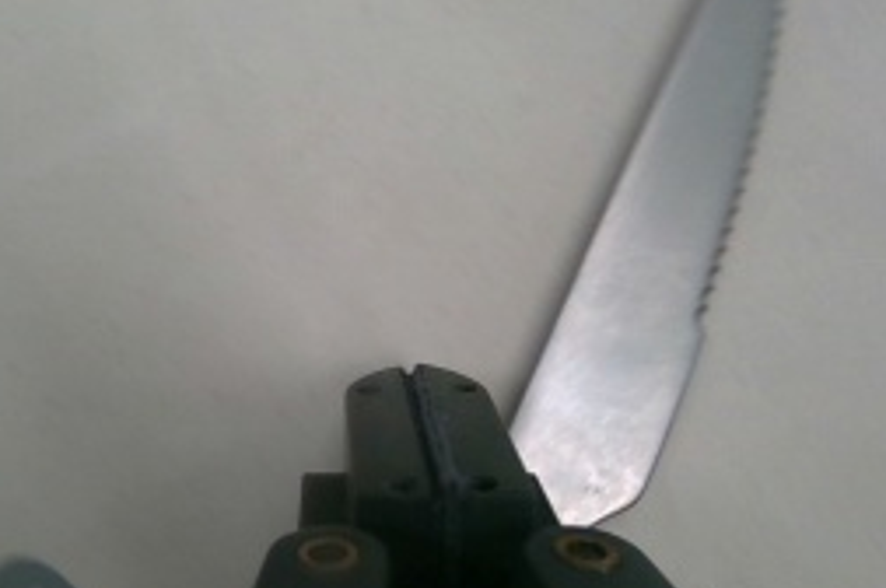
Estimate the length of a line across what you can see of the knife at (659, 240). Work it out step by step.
True size ~ 1.8 cm
Edge pixels: (603, 215), (715, 265)
Size in pixels = sqrt((715 - 603)**2 + (265 - 215)**2) = 123 px
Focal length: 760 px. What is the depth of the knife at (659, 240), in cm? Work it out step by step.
Distance from the camera = focal length * true size / size in pixels = 760 * 1.8 / 123 = 11.1 cm
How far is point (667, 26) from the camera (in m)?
0.113
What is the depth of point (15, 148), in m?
0.118
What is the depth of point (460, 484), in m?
0.077
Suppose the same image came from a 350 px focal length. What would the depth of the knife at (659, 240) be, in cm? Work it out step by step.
Distance from the camera = focal length * true size / size in pixels = 350 * 1.8 / 123 = 5.1 cm
